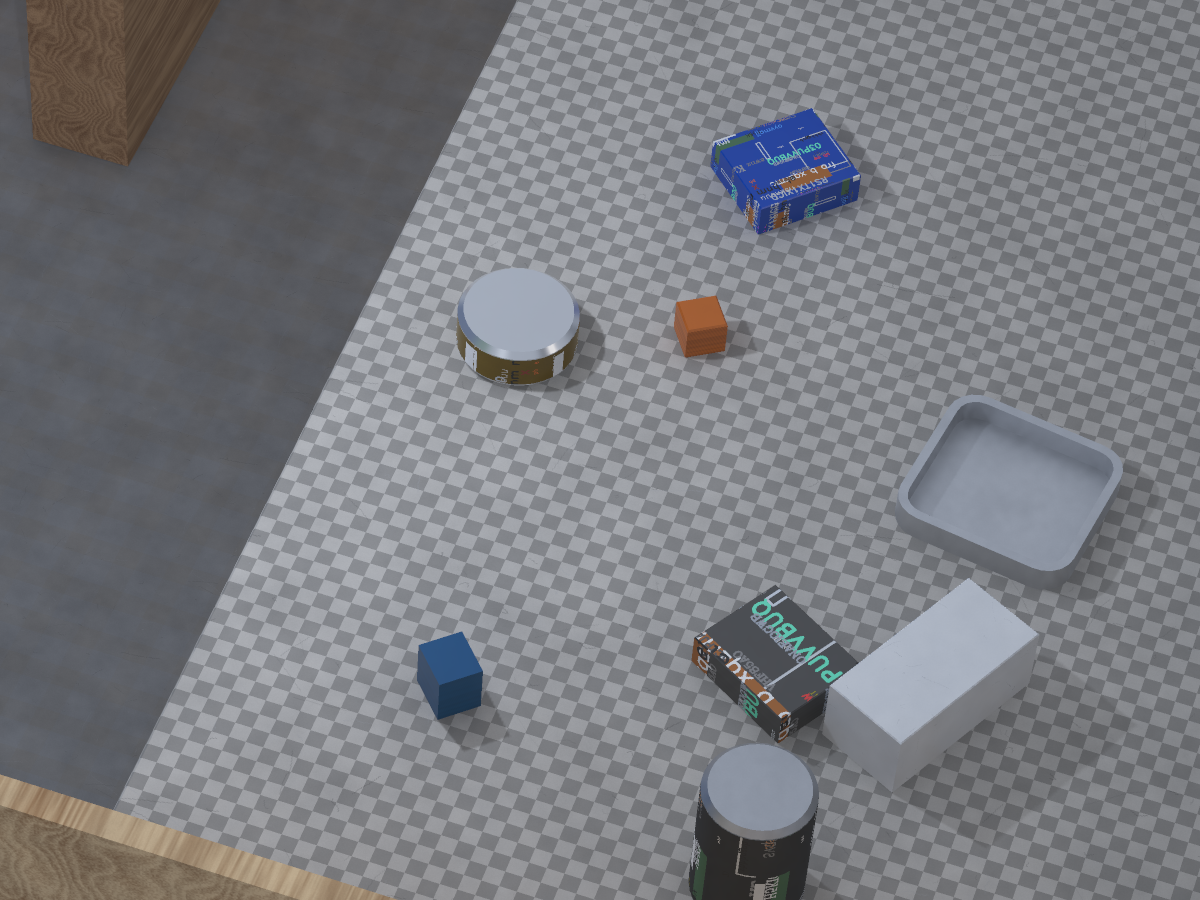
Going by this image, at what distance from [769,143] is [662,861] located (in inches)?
24.20

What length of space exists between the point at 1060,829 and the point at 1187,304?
1.557 feet

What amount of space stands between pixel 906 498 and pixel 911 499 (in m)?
0.023

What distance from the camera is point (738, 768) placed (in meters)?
2.944

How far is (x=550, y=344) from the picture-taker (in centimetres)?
325.6

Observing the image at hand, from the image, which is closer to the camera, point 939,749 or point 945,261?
point 939,749

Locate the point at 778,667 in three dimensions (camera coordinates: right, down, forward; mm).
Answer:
(117, 143, 3100)

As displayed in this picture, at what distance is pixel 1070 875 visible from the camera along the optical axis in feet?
9.977

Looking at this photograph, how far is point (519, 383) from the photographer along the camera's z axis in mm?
3270

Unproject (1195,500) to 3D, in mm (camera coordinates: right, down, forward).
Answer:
(409, 35, 3247)

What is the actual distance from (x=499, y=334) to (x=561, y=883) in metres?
0.435

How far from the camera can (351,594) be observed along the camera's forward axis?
3.152 m

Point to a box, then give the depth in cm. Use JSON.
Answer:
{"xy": [930, 684], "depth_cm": 306.4}

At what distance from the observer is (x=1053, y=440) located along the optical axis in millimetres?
3257

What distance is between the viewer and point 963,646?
3.085m

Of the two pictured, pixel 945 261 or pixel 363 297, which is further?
pixel 363 297

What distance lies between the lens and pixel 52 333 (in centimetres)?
424.1

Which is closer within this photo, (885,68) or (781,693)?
(781,693)
